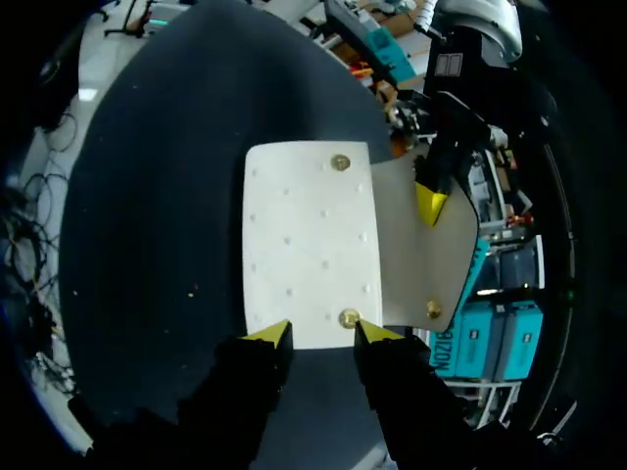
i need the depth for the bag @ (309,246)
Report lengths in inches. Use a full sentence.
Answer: The bag @ (309,246) has a depth from the camera of 7.3in.
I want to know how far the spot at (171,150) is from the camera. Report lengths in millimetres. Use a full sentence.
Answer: The depth of the spot at (171,150) is 155mm.
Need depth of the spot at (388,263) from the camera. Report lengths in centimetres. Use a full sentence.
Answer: The spot at (388,263) is at a depth of 22.0cm.
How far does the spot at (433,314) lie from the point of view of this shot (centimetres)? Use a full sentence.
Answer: The spot at (433,314) lies at roughly 17.0cm from the camera.
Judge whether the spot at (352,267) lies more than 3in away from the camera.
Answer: Yep.
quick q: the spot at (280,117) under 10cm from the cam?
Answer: Nope.
